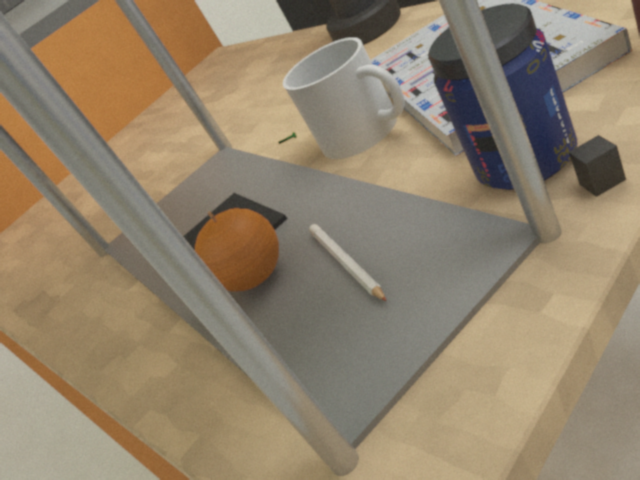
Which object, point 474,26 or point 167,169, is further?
point 167,169

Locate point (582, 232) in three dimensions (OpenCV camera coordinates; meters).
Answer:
(0.162, -0.005, 0.388)

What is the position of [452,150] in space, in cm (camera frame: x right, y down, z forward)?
(11.1, -7.5, 52.7)

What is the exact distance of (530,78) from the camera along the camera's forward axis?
0.395 meters

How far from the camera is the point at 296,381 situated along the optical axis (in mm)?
307

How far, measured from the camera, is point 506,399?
12.85 inches

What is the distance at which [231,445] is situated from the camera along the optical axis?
398 mm

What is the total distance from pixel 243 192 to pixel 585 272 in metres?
0.378

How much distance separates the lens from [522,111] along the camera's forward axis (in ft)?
1.326

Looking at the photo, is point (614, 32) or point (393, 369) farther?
point (614, 32)

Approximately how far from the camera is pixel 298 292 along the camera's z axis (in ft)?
1.559

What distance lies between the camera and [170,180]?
0.797 m

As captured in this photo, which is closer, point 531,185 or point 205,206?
point 531,185

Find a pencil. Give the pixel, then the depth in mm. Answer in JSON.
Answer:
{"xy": [347, 262], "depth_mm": 459}

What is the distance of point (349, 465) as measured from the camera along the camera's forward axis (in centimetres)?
33.7

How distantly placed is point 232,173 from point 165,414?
321mm

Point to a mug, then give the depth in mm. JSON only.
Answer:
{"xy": [344, 98], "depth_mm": 573}

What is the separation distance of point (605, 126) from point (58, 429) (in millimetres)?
1580

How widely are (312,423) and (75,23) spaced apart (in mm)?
924
